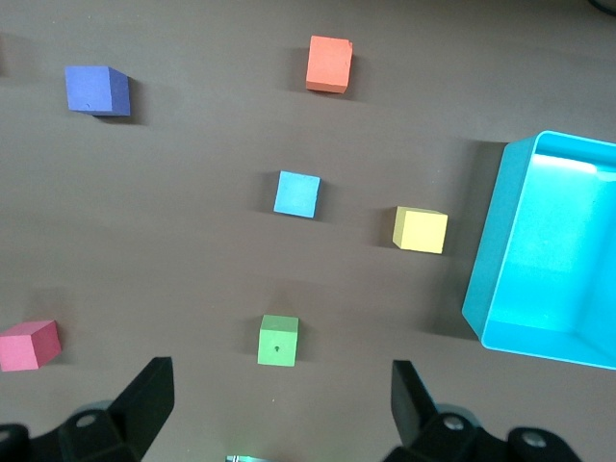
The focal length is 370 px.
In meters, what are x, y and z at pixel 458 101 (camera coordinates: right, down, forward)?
(0.236, -0.209, 0.589)

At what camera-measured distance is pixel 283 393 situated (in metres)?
0.677

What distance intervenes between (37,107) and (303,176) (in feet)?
1.448

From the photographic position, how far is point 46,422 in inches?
26.92

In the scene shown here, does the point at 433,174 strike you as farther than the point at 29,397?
No

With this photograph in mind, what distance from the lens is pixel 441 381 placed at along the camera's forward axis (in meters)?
0.675

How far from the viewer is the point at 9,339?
58.8 cm

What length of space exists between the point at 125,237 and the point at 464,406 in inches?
26.64

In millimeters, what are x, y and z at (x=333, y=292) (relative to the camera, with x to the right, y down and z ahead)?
(40, 103, 644)

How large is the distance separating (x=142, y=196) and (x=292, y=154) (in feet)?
0.839

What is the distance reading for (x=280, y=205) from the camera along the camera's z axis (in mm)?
556

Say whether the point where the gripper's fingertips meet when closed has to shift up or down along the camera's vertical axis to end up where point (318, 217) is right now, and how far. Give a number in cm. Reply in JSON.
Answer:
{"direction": "up", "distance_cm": 8.5}

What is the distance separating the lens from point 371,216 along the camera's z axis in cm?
62.1

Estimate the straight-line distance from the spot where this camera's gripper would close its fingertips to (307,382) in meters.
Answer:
0.552

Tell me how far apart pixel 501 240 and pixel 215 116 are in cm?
47.7

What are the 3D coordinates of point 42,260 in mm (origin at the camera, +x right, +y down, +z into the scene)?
(-457, 47, 629)

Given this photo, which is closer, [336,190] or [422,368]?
[336,190]

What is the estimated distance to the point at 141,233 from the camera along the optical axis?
2.042ft

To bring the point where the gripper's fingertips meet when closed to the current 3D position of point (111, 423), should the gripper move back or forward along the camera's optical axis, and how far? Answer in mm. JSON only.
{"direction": "back", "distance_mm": 56}

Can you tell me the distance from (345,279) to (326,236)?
0.082m

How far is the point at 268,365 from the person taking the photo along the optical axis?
2.188 ft

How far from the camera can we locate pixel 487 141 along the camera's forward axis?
1.969 feet

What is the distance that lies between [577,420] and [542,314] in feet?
0.753

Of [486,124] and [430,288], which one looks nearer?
[486,124]

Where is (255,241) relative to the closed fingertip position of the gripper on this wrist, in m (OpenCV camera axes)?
(-0.081, -0.045, 0.463)
